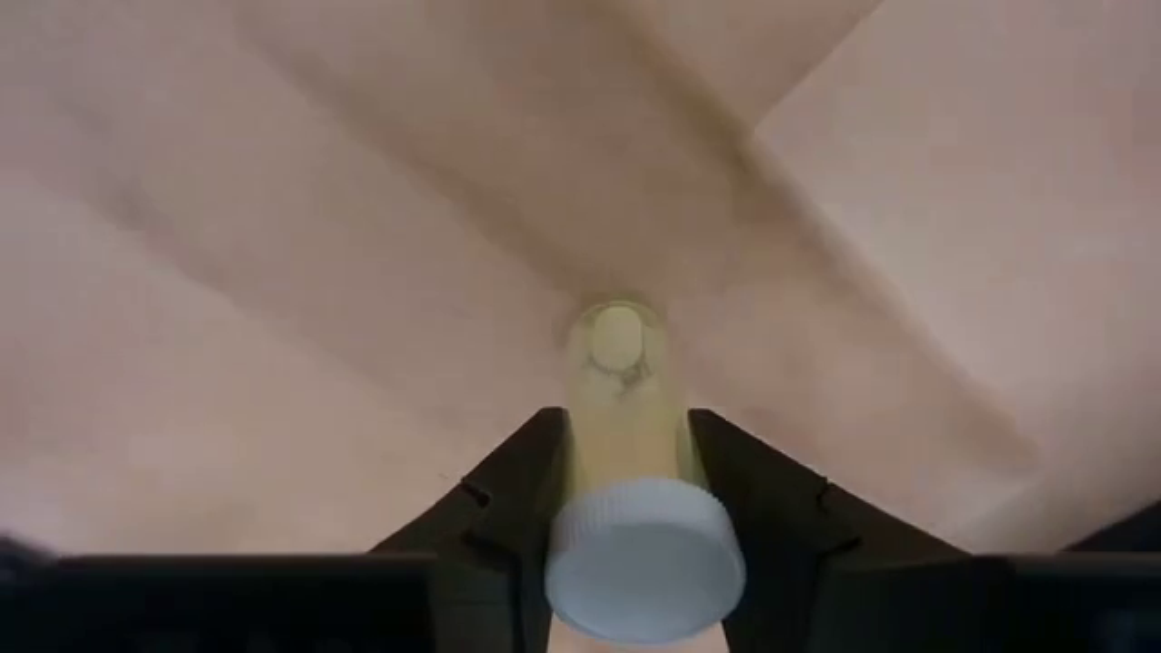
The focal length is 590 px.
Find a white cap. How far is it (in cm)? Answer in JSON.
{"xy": [646, 568], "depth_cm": 7.2}
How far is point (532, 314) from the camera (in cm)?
12.1
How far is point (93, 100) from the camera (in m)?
0.102
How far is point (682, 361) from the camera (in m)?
0.126
